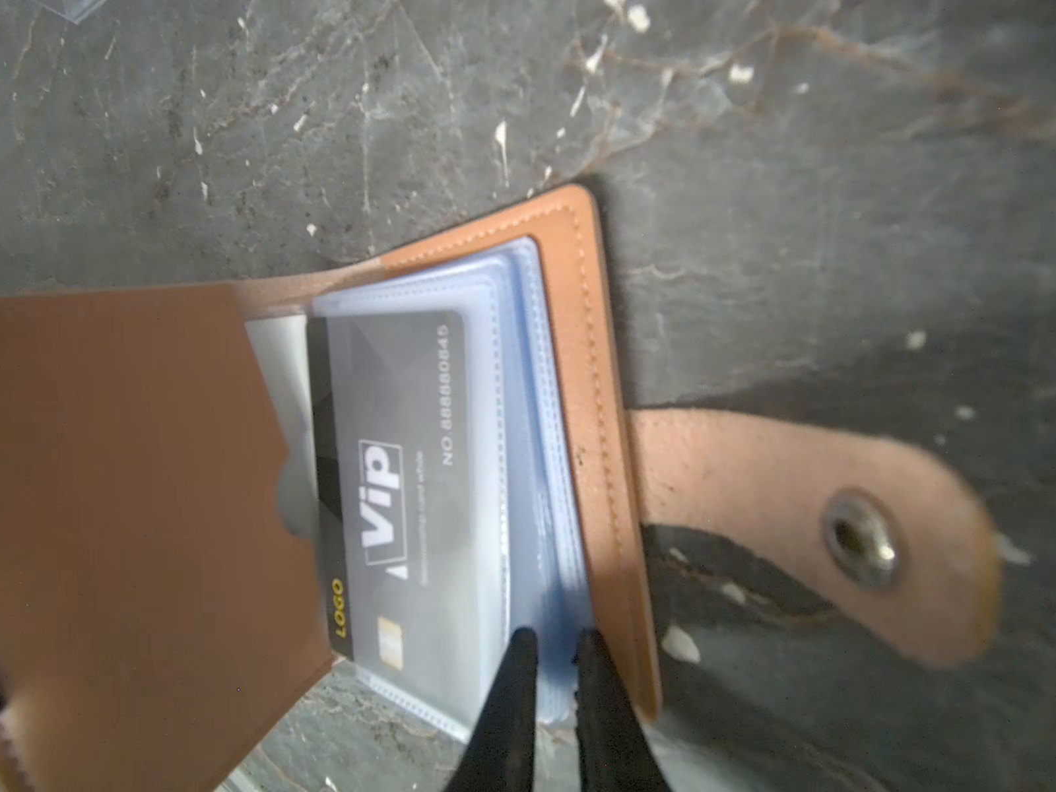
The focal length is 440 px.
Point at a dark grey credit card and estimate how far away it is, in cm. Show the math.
Pixel: (389, 361)
Opposite edges: (386, 313), (403, 689)
Size in pixels = √((403 − 386)² + (689 − 313)²) = 376 px
Real size ≈ 9.1 cm
Distance = focal length × real size ÷ size in pixels = 440 × 9.1 ÷ 376 = 10.6 cm
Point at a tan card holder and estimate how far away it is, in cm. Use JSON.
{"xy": [133, 584], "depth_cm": 8.9}
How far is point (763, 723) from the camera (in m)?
0.086
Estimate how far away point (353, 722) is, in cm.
15.2
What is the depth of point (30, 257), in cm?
22.7
